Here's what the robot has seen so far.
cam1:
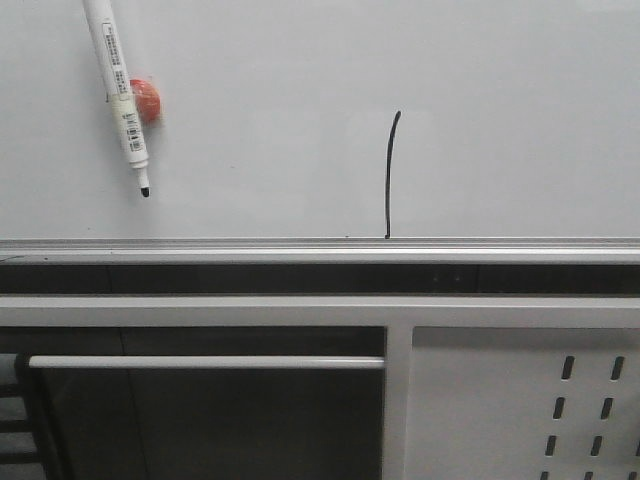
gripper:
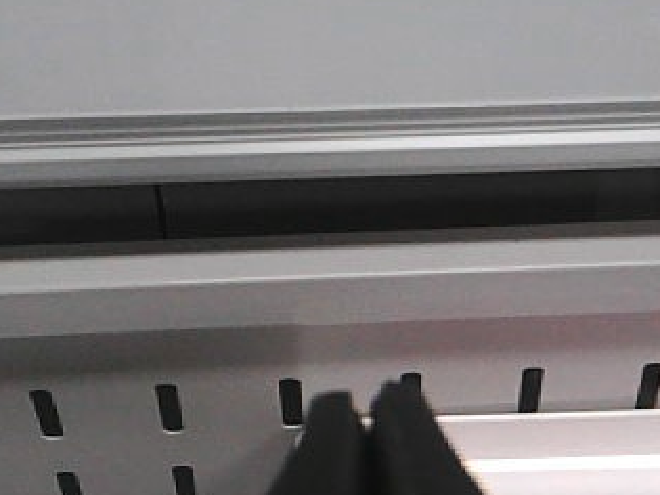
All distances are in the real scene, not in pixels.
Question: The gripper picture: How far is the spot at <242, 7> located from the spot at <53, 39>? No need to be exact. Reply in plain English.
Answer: Roughly 47mm.

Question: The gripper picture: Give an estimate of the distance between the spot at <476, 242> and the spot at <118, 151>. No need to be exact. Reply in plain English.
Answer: Around 106mm.

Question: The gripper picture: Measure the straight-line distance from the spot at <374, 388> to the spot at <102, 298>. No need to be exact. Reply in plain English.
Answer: ~97mm

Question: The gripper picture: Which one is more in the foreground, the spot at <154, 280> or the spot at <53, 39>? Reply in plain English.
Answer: I'd say the spot at <53, 39>.

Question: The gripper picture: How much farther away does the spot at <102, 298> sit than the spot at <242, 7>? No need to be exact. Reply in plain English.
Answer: Around 61mm deeper.

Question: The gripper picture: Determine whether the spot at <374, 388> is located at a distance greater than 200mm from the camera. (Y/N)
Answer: Y

